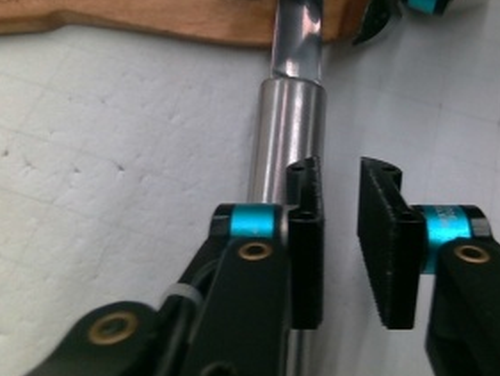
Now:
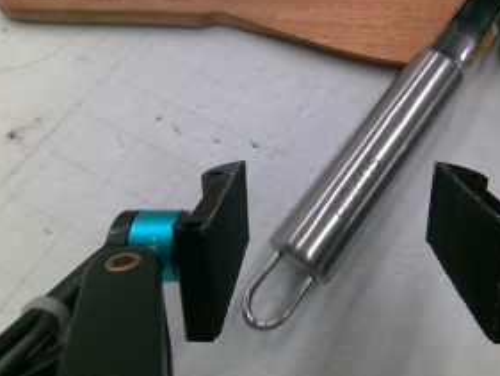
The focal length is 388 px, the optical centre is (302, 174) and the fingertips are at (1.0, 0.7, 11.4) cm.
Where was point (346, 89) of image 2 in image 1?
[221, 84]
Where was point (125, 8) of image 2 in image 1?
out of view
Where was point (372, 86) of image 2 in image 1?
[252, 74]
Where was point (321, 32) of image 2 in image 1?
[185, 19]
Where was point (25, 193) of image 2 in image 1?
out of view
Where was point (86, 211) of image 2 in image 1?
out of view
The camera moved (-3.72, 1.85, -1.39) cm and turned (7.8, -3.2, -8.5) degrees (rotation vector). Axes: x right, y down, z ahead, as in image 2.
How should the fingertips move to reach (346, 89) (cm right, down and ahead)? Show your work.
In image 1: (221, 84)
Lens distortion: small
Without the rotation = (221, 84) rotated by (-7.8, 3.2, 8.5) degrees = (255, 130)
Shift in x = 255 - 346 = -91 px
Pixels from centre = 255 - 302 = -47 px
Depth = (focal length * move right - pixels from centre * move ahead) / shift = (388 * (-3.72) - (-47) * (-1.39)) / (-91) = (-1443.36 - 65.33) / (-91) = -1508.69 / (-91) = 16.6 cm
Right of the camera = (x - centre x) * depth / focal length = (346 - 302) * 16.6 / 388 = 1.9 cm
Down from the camera = (y - centre y) * depth / focal length = (89 - 174) * 16.6 / 388 = -3.6 cm
Offset = (right, down, depth) - fingertips = (1.9, -3.6, 16.6) - (1.0, 0.7, 11.4) = (0.9, -4.3, 5.2) cm
Between the fingers? no
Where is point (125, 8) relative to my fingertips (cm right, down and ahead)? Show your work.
In image 1: out of view, so can't triangulate
Estimated depth: about 16.8 cm
Right of the camera: about -7.8 cm
Down from the camera: about -7.3 cm
Offset = (right, down, depth) - fingertips = (-7.8, -7.3, 16.8) - (1.0, 0.7, 11.4) = (-8.8, -8.0, 5.4) cm
Between the fingers? no
